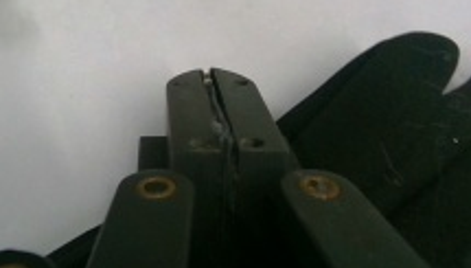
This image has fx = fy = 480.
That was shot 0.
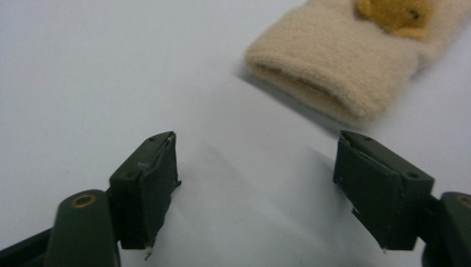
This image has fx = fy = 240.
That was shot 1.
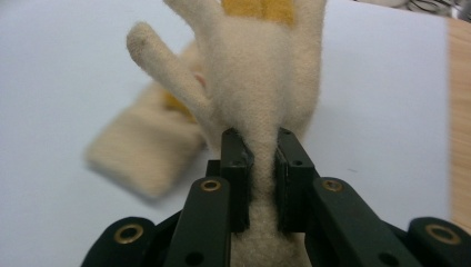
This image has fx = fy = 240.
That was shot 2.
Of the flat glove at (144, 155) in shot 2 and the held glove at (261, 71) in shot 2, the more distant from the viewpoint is the flat glove.
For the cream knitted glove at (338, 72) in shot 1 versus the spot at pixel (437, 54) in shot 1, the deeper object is the spot at pixel (437, 54) in shot 1.
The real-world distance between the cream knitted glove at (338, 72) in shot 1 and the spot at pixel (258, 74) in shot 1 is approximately 4.1 cm.
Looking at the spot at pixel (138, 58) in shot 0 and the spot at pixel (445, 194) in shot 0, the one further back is the spot at pixel (138, 58) in shot 0.
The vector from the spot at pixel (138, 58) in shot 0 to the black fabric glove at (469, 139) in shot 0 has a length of 7.9 cm.
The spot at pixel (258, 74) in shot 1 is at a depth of 13.0 cm.
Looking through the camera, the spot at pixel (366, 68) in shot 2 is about 24.1 cm away.
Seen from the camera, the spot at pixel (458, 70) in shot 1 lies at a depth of 13.7 cm.
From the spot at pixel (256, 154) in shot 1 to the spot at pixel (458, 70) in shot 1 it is 12.7 cm.
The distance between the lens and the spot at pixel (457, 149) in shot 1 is 11.5 cm.
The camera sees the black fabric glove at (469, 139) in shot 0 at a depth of 10.7 cm.
